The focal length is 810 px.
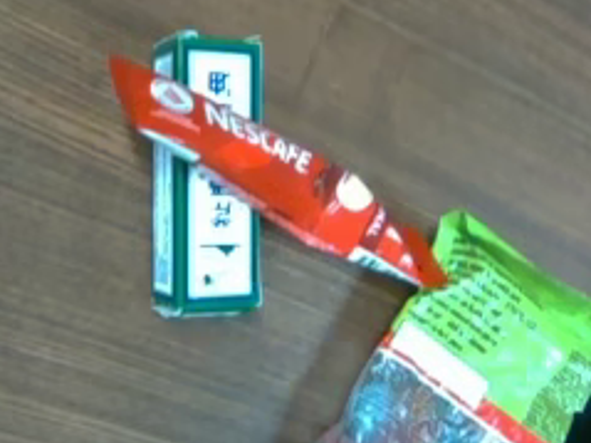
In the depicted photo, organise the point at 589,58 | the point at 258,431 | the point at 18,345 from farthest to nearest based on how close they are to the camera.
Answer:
the point at 589,58, the point at 258,431, the point at 18,345

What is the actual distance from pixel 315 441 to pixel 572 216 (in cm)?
15.8

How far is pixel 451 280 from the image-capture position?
0.33m

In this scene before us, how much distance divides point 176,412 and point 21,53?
0.14 m

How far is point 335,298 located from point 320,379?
0.03m

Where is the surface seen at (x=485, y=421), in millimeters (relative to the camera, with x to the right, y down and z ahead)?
(73, 78, 338)

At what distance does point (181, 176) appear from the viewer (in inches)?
10.57

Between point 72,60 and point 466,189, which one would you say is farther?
point 466,189

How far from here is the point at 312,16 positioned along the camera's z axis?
0.32 meters

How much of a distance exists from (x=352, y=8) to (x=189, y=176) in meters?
0.11

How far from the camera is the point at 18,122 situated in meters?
0.27

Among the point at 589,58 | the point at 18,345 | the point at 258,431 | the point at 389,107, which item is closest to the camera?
the point at 18,345

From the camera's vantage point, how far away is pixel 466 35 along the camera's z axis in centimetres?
35.6

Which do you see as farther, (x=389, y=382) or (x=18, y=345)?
(x=389, y=382)

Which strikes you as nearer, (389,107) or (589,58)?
(389,107)

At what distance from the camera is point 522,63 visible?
371 mm

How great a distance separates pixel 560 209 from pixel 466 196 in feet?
0.17

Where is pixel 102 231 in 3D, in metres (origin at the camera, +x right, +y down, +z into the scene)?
(-0.070, 0.004, 0.284)

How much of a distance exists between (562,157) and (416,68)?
86 millimetres

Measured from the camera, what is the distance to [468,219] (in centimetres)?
33.1

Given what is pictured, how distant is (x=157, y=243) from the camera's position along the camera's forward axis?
283 mm

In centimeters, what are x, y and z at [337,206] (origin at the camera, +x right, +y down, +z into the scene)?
(1.4, -0.6, 29.5)

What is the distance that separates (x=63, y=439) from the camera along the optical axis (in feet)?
0.92
